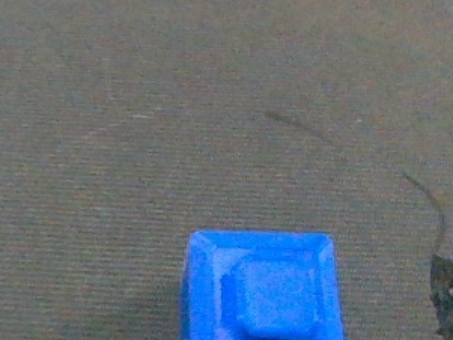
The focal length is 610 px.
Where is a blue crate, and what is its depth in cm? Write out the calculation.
Pixel: (262, 336)
Opposite edges: (182, 315), (339, 315)
Size in pixels = 339 - 182 = 157 px
Actual size ≈ 4.8 cm
Depth = focal length · actual size / size in pixels = 610 · 4.8 / 157 = 18.6 cm
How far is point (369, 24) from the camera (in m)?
0.336
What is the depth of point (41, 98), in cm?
30.2
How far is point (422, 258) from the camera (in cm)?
26.5
